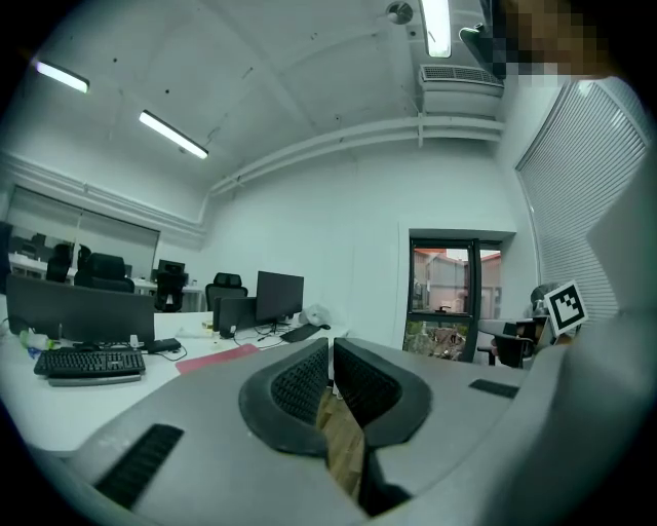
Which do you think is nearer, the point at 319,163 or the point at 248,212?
the point at 319,163

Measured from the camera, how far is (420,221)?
4.547ft

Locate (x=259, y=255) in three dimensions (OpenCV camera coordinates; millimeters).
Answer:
(-1059, -99, 2235)

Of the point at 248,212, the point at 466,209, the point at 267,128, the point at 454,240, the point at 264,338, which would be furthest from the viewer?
the point at 248,212

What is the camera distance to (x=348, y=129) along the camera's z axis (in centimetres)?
139.0

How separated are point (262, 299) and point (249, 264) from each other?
4.827 ft

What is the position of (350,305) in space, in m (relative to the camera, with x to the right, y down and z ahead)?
(0.224, 0.453, 1.553)

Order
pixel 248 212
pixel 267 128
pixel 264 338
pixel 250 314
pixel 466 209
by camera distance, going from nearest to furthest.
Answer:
1. pixel 264 338
2. pixel 250 314
3. pixel 466 209
4. pixel 267 128
5. pixel 248 212

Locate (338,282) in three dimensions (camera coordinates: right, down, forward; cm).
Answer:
(10.1, 21.9, 165.3)

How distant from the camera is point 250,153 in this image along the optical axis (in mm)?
2364

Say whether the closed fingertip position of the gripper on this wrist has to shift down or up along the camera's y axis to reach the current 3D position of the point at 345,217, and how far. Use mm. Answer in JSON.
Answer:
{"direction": "up", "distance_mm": 575}

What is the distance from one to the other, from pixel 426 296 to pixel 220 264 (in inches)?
134.47

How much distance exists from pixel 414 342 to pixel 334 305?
96.9 centimetres

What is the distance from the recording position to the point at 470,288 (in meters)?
1.321

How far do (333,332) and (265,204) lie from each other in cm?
222.6

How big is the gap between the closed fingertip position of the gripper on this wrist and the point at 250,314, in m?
1.183

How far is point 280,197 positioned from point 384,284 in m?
1.974

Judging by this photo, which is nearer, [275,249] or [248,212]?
[275,249]

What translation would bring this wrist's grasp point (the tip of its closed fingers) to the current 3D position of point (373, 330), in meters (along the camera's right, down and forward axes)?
(0.425, 0.619, 1.302)

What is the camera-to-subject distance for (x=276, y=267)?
2.044 metres

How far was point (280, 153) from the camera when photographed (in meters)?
1.795

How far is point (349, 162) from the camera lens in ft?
6.196

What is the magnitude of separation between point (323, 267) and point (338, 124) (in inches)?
76.37

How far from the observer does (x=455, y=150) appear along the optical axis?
133.4 centimetres

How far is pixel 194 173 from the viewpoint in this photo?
2.514 m

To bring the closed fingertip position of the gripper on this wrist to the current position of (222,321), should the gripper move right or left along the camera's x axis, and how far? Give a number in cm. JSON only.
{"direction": "left", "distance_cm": 69.7}

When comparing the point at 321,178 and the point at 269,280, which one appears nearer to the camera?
the point at 269,280
